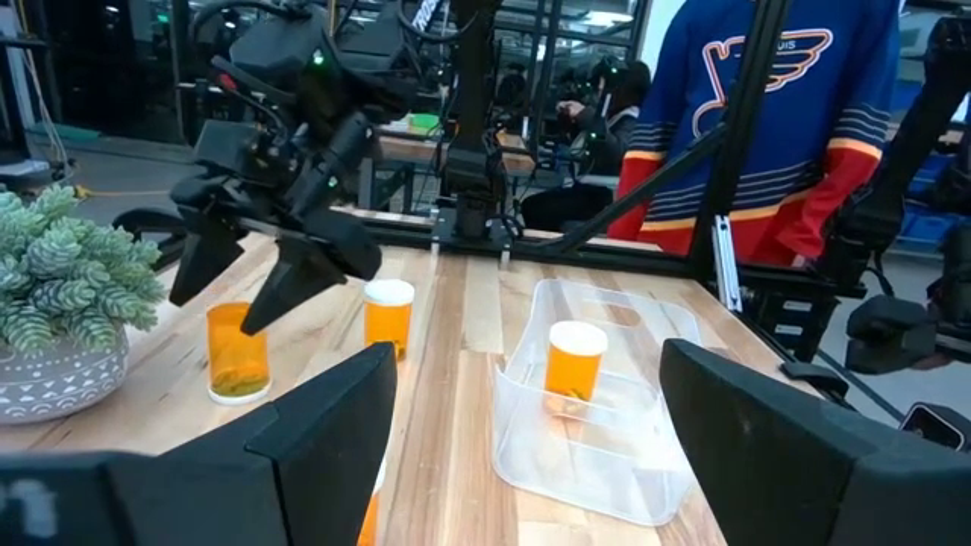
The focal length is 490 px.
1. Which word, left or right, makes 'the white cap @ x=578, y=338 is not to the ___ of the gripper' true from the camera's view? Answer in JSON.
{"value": "left"}
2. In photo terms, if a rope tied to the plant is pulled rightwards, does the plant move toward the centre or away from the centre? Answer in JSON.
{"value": "toward the centre"}
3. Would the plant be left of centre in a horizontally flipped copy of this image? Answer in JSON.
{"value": "no"}
